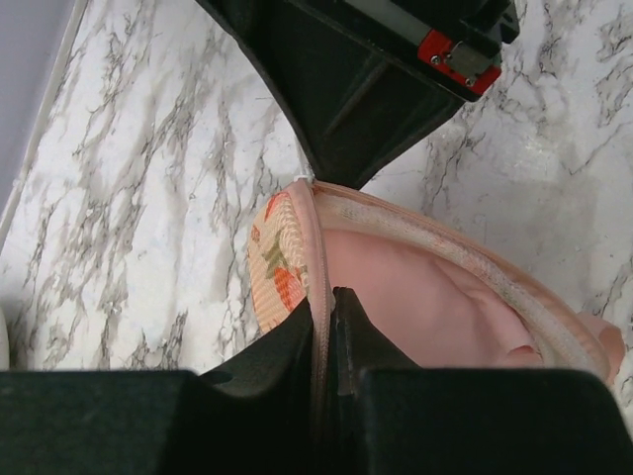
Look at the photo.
Q: Where along the depth axis is the point at (56, 22), counting from the camera, in cm? Answer in a sentence.
A: I'd say 56.7 cm.
Q: How much extra depth does the point at (544, 103) have over the point at (496, 27), in cm? Tell me briefly.
A: About 16.5 cm.
Q: Depth reading at the point at (0, 118), in cm? Tell me briefly.
A: About 55.3 cm from the camera.
Q: From the camera, how far is the point at (611, 276), in cm? Tell me briefly.
A: Depth: 22.4 cm.
Q: What's the as-the-crow-flies distance from the point at (544, 103) to the point at (56, 22), in cm? Tell me briefly.
A: Roughly 59.2 cm.
Q: Please determine whether the point at (539, 326) is closer to the camera than the point at (450, 115). Answer yes or no.
A: no
Q: How far from the point at (496, 27) is the point at (611, 276), in cm? Tell me briefly.
A: Around 19.4 cm.
